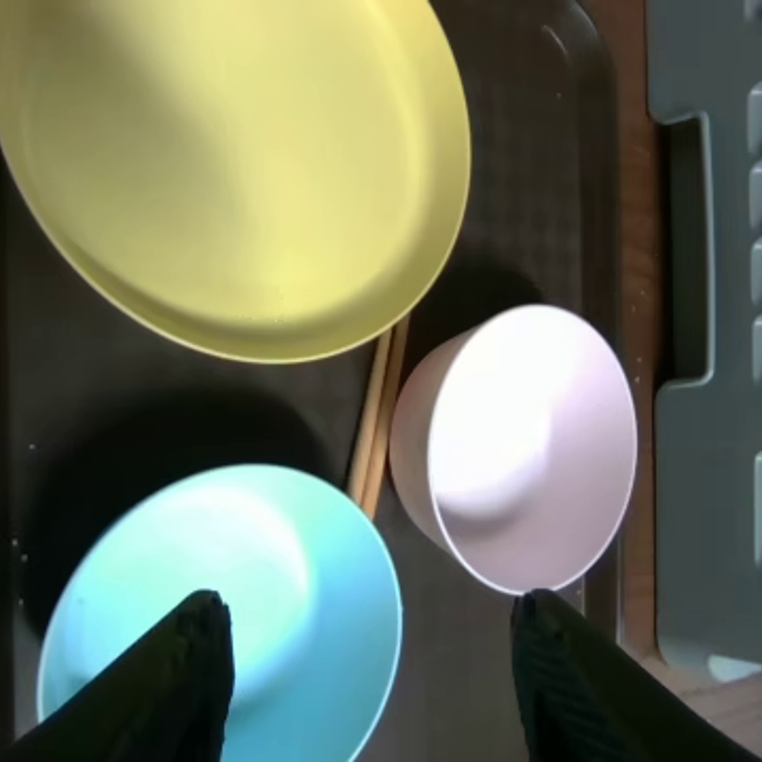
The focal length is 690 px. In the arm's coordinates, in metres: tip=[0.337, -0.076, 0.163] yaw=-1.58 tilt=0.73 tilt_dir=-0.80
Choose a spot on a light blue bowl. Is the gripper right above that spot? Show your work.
Light blue bowl: at (299, 583)
Where the gripper would land: (102, 491)
Offset right in the picture ≈ 0.074 m
Offset up in the picture ≈ -0.040 m
Picture right, in the arm's axes = (cos(yaw), sin(yaw)) = (cos(-1.58), sin(-1.58)) = (-0.009, -1.000)
Picture up, in the arm's axes = (-sin(yaw), cos(yaw)) = (1.000, -0.009)
Move = offset right · picture right + offset up · picture up = 0.074 · (-0.009, -1.000) + (-0.040) · (1.000, -0.009) = (-0.041, -0.074) m
Target = tip + move = (0.337, -0.076) + (-0.041, -0.074) = (0.296, -0.150) m
Distance to move = √((-0.041)² + (-0.074)²) = 0.085 m
Lined up (within 0.02 m)? 0.085 ≥ 0.02, so no
